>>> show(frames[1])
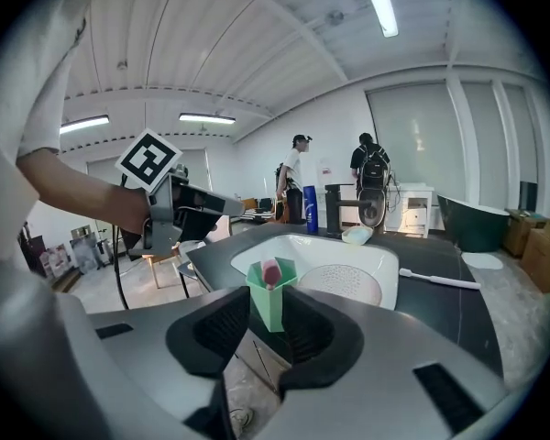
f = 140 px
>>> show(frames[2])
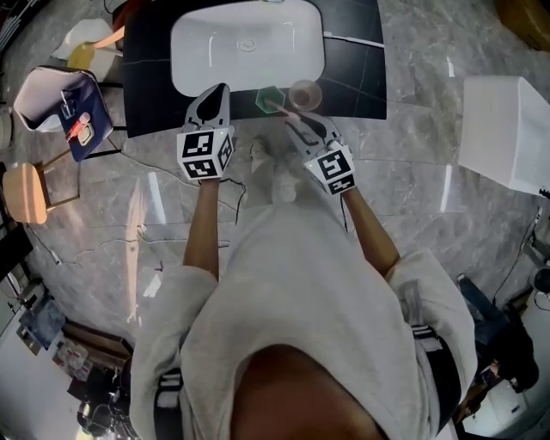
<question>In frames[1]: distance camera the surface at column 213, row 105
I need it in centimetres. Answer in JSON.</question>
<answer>{"value_cm": 198}</answer>
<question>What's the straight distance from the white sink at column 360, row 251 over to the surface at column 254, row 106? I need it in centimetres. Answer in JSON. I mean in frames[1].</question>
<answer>{"value_cm": 348}</answer>
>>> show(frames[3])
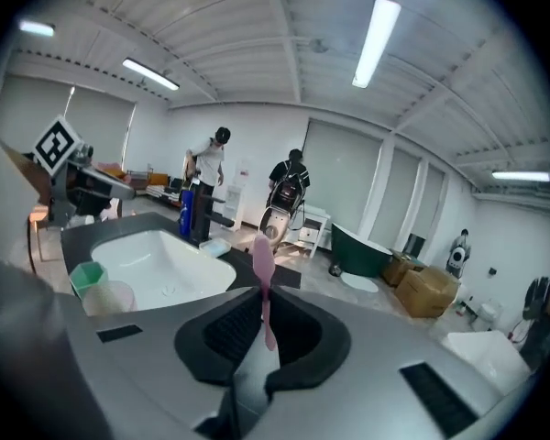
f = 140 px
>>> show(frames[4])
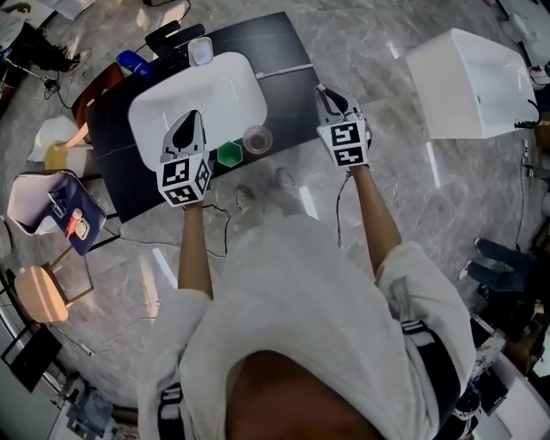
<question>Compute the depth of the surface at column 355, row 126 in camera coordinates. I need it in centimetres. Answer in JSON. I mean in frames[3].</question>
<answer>{"value_cm": 219}</answer>
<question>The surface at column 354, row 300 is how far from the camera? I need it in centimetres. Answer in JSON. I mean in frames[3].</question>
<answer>{"value_cm": 148}</answer>
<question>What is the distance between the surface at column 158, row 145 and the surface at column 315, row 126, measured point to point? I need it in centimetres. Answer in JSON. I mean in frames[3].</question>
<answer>{"value_cm": 423}</answer>
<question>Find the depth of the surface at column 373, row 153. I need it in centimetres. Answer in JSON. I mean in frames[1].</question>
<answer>{"value_cm": 131}</answer>
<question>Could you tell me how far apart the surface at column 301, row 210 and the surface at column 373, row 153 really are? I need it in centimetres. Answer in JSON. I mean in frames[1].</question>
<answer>{"value_cm": 116}</answer>
